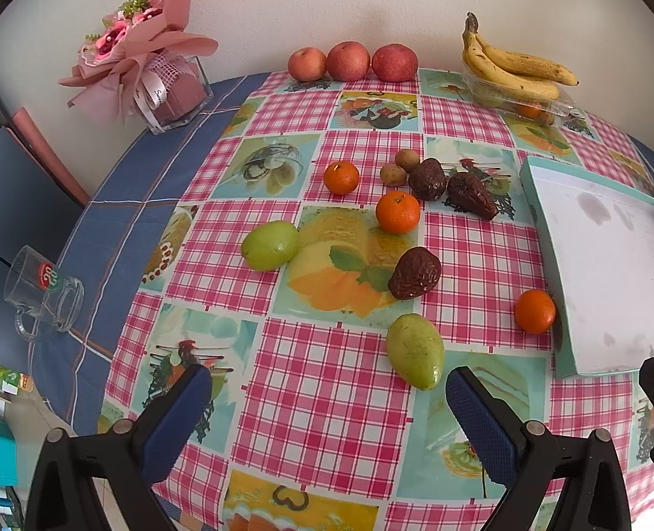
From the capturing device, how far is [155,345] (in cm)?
22.8

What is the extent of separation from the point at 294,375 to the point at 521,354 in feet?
0.595

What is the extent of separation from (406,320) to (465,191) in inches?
5.51

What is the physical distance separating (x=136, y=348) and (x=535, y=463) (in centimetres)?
31.1

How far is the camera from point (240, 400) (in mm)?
193

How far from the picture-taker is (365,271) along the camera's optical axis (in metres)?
0.233

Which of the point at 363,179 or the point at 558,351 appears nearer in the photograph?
the point at 558,351

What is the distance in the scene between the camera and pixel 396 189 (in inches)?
10.75

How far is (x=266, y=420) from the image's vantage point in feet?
0.598

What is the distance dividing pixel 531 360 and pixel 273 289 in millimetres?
226

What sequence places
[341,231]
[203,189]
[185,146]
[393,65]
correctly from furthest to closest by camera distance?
[185,146] > [393,65] > [203,189] > [341,231]

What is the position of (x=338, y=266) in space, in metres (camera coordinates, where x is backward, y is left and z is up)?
(-0.239, -0.010, -0.001)

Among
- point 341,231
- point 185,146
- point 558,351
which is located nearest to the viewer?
point 558,351

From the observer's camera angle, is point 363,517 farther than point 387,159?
No

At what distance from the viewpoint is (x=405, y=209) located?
0.730 ft

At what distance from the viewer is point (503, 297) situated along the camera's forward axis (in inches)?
7.95

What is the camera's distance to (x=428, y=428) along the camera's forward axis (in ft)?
0.535

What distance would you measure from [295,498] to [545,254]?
11.27 inches

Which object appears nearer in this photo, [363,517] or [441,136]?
[363,517]

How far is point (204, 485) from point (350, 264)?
0.226 m

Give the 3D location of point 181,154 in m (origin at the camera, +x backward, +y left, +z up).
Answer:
(-0.381, 0.230, 0.179)

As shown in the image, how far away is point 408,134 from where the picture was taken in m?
0.309

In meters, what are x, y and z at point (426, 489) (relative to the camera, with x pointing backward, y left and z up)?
(-0.139, -0.069, -0.152)
